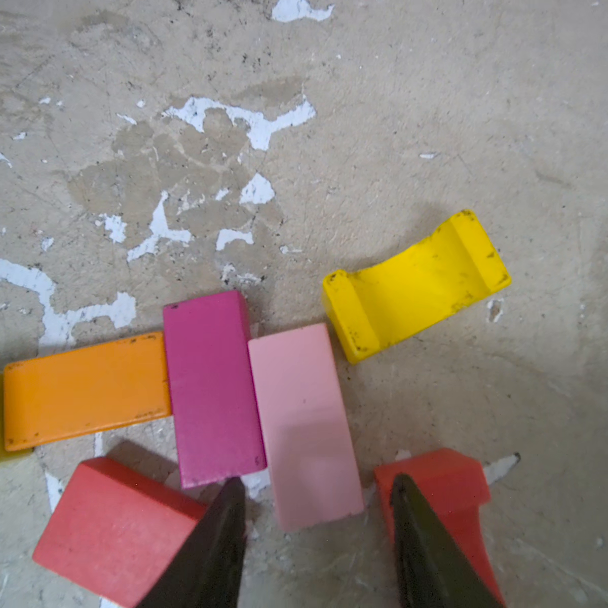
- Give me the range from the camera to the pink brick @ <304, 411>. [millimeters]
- Close to 119 mm.
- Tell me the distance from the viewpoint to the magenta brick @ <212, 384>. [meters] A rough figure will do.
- About 0.12 m.
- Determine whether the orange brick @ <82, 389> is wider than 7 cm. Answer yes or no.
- No.
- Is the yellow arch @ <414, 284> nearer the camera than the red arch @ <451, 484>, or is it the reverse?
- the red arch
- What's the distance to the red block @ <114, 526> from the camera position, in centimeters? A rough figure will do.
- Approximately 11 cm.
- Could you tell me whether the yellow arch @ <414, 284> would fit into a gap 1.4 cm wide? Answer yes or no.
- No.
